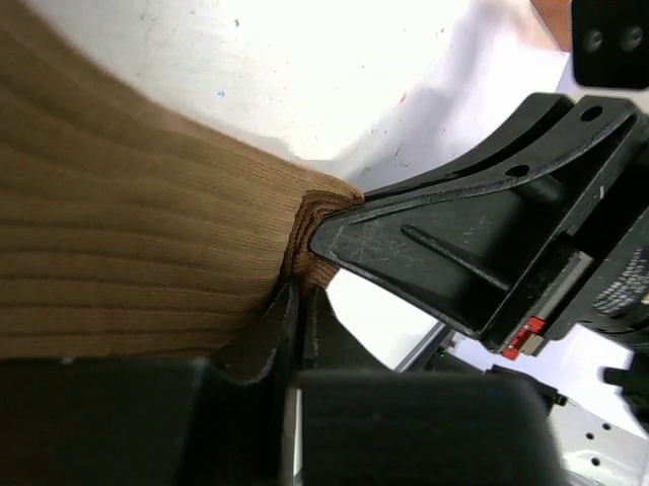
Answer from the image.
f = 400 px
<question>What distance separates the spot at <378, 276> from the camera in cm? Leave out the unit.</question>
<answer>15.1</answer>
<question>Verify: the spot at <567, 416> has smaller depth from the camera than the spot at <413, 64>. Answer yes or no.</question>
<answer>no</answer>
<question>Can you tell how far the spot at <391, 309> is from the camera in cm? Leave out the unit.</question>
<answer>30.7</answer>
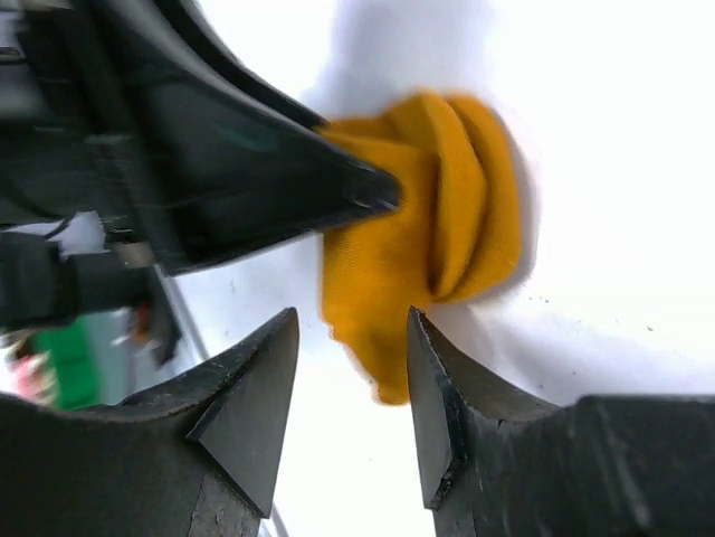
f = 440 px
<question>What distance separates the spot at <196, 473> from the camera in cm? Leave out the unit.</question>
<answer>6.4</answer>
<question>Verify: the spot at <656, 137> has smaller depth from the camera than the spot at <470, 317>. Answer yes or no.</question>
<answer>yes</answer>
<question>Can you tell how far the spot at <291, 337> is from the camera in cm? Leave out the unit.</question>
<answer>13.6</answer>
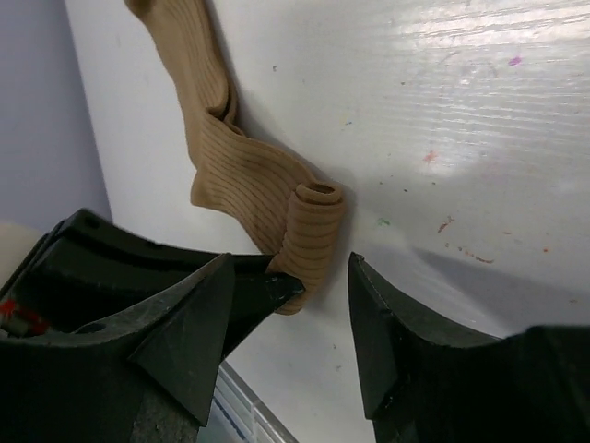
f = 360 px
<question>What distance separates the spot at <279, 258> from the camera in cm? Leave out the unit.</question>
<answer>19.5</answer>
<question>Verify: the spot at <546, 253> has smaller depth from the camera than the spot at <133, 294>. Answer yes or no.</question>
<answer>yes</answer>
<question>Can you tell how far the spot at <554, 115> is from the camera in cm? Leave out the unit.</question>
<answer>10.5</answer>
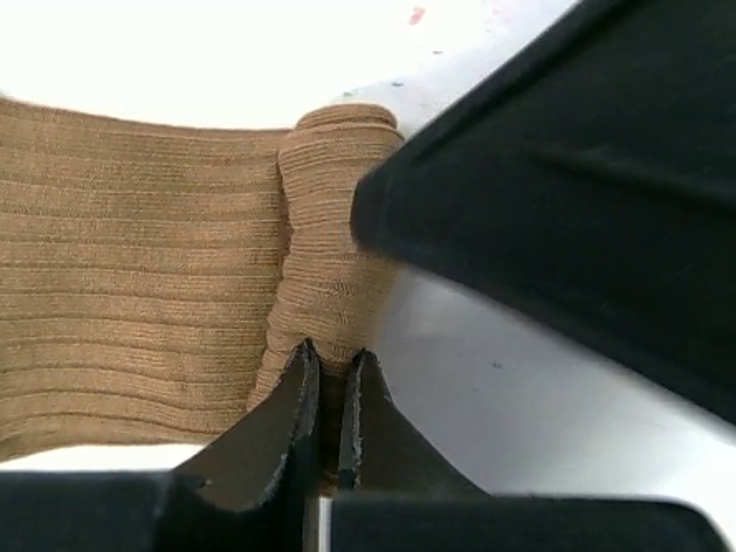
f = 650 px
<question>What distance separates the spot at <363, 389> from the camera in cm? Leave out the unit.</question>
<answer>11.4</answer>
<question>Verify: the spot at <558, 508> has smaller depth from the camera than the spot at <437, 103>. Answer yes or no.</question>
<answer>yes</answer>
<question>Can you tell how far the spot at <166, 182> is from the camera in cm? Leave out the unit.</question>
<answer>15.6</answer>
